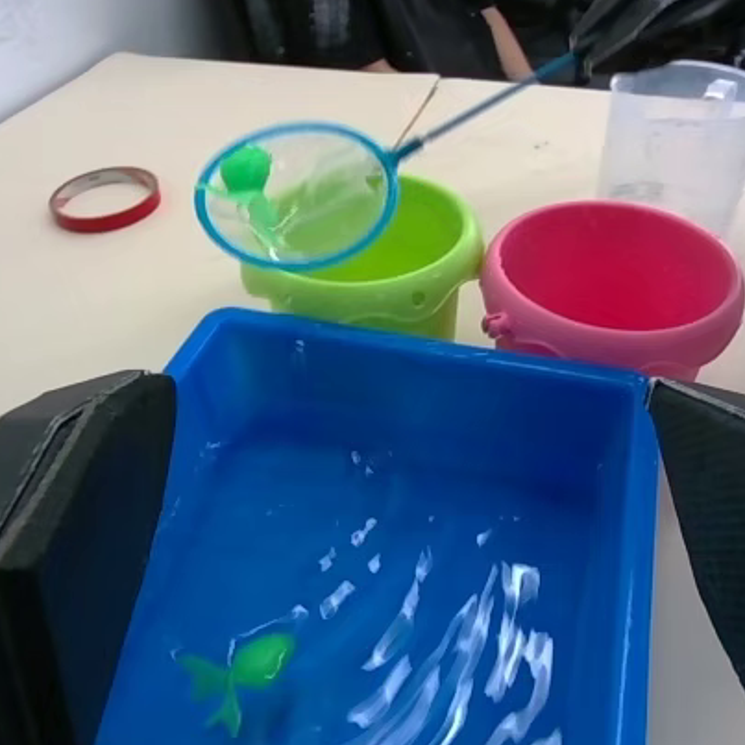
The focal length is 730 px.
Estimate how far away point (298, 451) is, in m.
0.313
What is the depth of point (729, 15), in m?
0.234
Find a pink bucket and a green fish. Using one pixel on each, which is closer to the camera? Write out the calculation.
Pink bucket: pixel (609, 283), depth ~ 33.7 cm
Green fish: pixel (256, 666), depth ~ 23.6 cm
Depths: 23.6 < 33.7
Closer: green fish
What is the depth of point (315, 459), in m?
0.309
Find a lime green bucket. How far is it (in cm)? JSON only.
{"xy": [400, 287], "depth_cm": 28.4}
